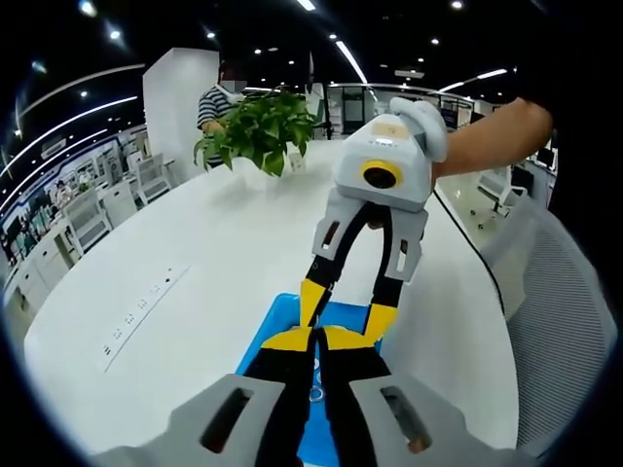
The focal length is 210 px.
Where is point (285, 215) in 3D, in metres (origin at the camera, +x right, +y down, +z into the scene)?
(-0.076, -0.047, 0.504)

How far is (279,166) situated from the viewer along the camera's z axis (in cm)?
57.6

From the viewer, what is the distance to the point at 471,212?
6.800ft

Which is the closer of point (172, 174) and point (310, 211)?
point (310, 211)

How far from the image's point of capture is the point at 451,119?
4260 millimetres

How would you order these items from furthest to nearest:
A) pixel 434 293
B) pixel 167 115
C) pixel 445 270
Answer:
pixel 167 115, pixel 445 270, pixel 434 293

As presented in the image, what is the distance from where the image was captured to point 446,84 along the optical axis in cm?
376.0

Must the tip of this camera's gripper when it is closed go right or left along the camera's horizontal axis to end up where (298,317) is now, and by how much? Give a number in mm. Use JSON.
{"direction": "left", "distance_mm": 26}

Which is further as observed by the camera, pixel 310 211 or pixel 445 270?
pixel 310 211

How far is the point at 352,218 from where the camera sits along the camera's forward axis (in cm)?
17.6

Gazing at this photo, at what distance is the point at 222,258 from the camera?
0.374 meters

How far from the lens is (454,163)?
0.194 meters

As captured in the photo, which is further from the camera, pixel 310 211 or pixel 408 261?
pixel 310 211

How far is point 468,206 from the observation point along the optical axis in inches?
86.71

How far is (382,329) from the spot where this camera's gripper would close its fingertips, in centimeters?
5.7

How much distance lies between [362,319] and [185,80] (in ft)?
11.520

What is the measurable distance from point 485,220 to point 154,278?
9.455 feet

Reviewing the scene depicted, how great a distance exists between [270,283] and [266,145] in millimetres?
410

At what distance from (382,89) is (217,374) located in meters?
6.863

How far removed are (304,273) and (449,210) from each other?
0.439 meters

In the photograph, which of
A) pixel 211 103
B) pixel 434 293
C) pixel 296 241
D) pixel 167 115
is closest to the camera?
pixel 434 293

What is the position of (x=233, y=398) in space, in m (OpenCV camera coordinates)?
(-0.026, 0.050, 0.044)

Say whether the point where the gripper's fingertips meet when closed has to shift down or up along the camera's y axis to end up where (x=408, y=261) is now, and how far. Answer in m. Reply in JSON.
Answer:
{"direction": "up", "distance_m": 0.037}

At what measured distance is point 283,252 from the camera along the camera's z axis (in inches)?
15.05

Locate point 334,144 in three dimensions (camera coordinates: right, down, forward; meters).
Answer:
(0.136, -0.683, 1.456)

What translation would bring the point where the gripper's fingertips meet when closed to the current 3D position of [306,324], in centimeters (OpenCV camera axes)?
(-1.2, 1.6, 4.4)

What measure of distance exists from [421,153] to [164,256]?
51.3 cm
